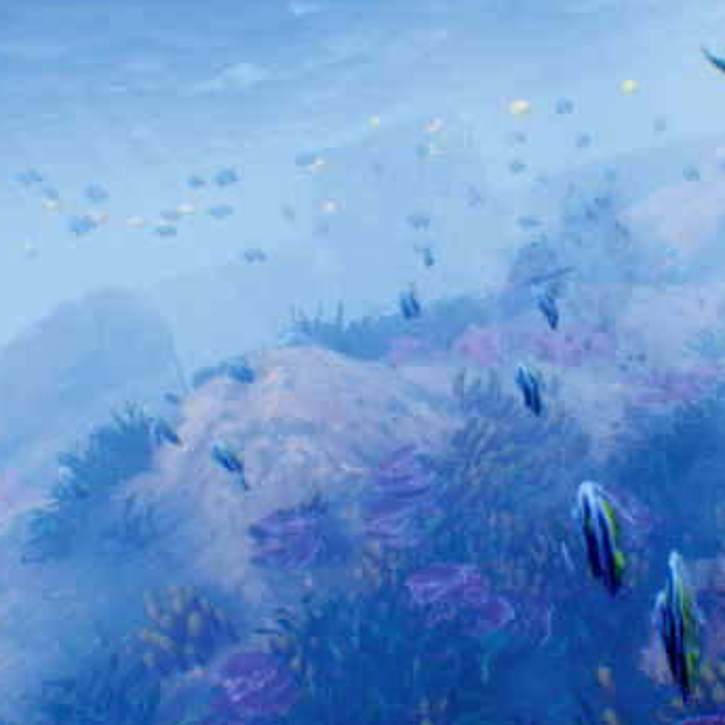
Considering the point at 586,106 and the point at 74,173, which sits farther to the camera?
the point at 586,106

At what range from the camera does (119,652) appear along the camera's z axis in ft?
32.3

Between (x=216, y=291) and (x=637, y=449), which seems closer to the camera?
(x=637, y=449)

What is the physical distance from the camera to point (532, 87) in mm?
44921

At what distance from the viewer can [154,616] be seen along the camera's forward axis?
9.50 meters

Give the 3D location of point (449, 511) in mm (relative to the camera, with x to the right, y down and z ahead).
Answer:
(1444, 2388, 10530)

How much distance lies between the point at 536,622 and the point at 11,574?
8.61 meters

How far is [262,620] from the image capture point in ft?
32.1

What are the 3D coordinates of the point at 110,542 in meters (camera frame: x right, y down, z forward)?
(-4.18, 3.11, 11.96)

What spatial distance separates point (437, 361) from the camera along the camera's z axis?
1690 centimetres

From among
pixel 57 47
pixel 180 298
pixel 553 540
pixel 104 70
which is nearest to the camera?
pixel 553 540

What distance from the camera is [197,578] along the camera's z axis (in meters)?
10.5

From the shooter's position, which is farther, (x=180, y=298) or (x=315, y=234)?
(x=180, y=298)

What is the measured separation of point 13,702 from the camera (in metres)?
9.58

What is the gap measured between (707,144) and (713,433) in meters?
26.6

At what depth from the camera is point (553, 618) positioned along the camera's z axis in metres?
8.21

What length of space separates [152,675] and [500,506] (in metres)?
5.60

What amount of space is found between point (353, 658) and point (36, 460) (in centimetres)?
1354

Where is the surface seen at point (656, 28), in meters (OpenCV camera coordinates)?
(15.62, -17.49, 34.78)

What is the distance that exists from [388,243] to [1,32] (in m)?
20.4

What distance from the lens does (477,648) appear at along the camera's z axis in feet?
25.7

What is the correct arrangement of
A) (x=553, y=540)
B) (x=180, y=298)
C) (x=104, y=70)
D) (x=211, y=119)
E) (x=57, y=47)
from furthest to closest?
(x=180, y=298)
(x=211, y=119)
(x=104, y=70)
(x=57, y=47)
(x=553, y=540)

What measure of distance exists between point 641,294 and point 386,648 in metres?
18.4
